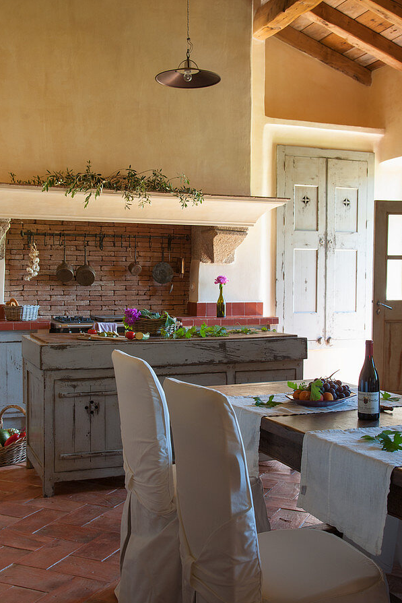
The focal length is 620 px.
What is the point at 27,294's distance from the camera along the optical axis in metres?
6.38

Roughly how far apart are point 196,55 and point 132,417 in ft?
16.2

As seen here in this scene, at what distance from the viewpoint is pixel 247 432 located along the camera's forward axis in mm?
2374

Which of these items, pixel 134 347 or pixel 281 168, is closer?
pixel 134 347

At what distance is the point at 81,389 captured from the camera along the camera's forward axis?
3.82 m

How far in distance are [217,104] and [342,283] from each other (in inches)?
98.2

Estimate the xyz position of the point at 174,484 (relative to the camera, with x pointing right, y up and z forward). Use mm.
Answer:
(-103, -721, 2440)

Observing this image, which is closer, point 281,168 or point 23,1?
point 23,1

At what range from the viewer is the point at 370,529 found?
70.2 inches

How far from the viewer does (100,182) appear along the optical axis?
568 cm

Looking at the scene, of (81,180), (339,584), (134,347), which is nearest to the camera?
(339,584)

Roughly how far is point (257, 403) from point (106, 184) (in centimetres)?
374

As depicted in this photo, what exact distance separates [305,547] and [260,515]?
0.58 meters

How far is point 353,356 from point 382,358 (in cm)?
109

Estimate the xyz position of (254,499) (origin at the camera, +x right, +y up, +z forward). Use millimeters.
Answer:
(217, -797, 2490)

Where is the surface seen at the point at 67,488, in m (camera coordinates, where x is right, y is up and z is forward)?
(-0.85, -1.19, 3.96)

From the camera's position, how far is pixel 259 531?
2.48 meters

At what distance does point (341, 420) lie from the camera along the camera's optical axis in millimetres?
2320

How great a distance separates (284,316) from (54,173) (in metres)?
2.96

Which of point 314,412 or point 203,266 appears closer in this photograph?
point 314,412

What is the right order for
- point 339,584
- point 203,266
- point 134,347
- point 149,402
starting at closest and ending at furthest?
point 339,584 → point 149,402 → point 134,347 → point 203,266

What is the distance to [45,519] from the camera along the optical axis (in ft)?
11.2

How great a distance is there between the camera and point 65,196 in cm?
569
